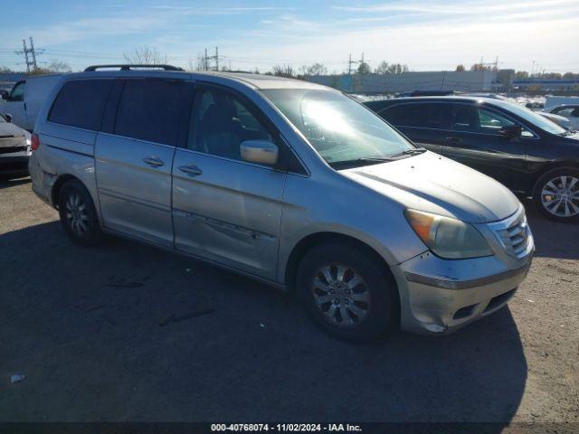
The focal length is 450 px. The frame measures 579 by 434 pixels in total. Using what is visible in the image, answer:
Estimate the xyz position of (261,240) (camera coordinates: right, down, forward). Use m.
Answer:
(-0.23, 0.19, 3.59)

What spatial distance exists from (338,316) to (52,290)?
2.68m

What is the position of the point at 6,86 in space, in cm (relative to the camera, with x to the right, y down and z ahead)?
(-3367, -1557, 5394)

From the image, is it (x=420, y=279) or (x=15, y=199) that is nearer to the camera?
(x=420, y=279)

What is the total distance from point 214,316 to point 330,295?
104cm

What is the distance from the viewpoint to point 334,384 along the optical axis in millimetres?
2912

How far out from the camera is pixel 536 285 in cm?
445

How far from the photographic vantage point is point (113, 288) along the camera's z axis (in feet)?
13.9

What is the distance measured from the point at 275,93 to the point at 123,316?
7.39 ft

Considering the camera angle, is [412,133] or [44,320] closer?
[44,320]

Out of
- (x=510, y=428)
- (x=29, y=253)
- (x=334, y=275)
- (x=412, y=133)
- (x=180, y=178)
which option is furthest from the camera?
(x=412, y=133)

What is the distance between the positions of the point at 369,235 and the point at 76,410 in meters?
2.08

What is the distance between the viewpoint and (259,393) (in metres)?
2.81

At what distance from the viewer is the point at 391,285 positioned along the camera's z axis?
309 cm

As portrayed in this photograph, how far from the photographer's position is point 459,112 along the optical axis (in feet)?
24.1

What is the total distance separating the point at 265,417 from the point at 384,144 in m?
2.60

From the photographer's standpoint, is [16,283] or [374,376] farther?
[16,283]

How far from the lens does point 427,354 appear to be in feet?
10.7

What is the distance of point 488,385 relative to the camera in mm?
2930

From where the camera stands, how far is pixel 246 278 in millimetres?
4508

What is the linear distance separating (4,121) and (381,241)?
9569 mm

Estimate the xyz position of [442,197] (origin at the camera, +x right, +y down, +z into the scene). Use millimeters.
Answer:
(1062, -135, 3137)

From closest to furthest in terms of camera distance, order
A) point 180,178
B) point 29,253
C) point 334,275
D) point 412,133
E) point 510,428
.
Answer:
point 510,428, point 334,275, point 180,178, point 29,253, point 412,133
